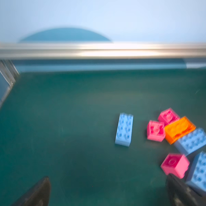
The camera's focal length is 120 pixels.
[INFO] lens-to-pink brick seen at (x=174, y=165) distance: 20.4 cm
[INFO] the pink brick seen at (x=174, y=165) left or right of hand: right
